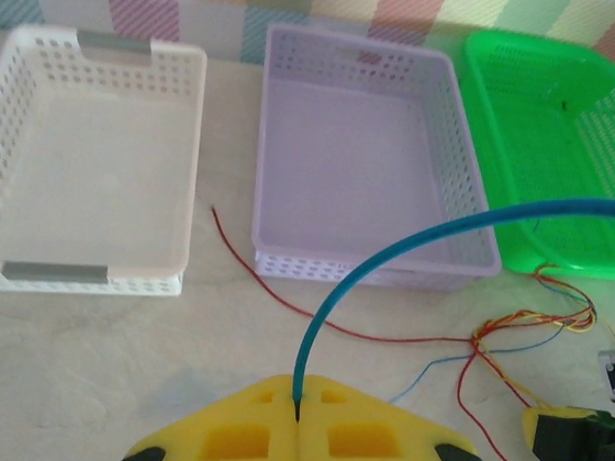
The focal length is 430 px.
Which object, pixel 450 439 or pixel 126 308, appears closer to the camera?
pixel 450 439

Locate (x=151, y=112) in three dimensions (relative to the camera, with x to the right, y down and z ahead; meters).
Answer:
(-0.197, -0.149, 0.539)

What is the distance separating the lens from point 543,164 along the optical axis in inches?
25.49

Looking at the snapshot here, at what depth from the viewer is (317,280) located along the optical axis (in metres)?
0.478

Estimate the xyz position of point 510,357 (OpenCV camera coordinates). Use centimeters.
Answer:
(22.6, 14.2, 48.4)

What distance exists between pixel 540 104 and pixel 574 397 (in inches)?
18.13

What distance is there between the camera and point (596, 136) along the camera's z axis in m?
0.657

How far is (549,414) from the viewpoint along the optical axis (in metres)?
0.390

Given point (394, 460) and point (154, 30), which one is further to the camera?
point (154, 30)

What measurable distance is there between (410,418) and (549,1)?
2.302ft

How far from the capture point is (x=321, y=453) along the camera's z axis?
0.061 metres

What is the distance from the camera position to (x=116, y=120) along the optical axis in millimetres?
522

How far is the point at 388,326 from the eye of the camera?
0.470 m

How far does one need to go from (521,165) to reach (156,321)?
54.1cm

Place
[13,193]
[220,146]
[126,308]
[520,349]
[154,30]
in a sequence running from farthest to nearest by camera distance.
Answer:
1. [154,30]
2. [220,146]
3. [520,349]
4. [13,193]
5. [126,308]

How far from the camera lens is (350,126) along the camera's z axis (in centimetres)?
60.3

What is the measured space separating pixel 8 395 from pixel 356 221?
39.1 centimetres

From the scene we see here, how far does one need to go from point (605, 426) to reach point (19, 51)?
2.201 feet

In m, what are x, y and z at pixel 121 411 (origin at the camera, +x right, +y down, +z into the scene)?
(-0.165, 0.161, 0.374)

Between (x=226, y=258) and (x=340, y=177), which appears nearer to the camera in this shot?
(x=226, y=258)

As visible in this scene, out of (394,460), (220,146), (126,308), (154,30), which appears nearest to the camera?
(394,460)

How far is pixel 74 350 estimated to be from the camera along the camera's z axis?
1.277ft

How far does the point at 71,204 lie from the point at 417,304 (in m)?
0.397
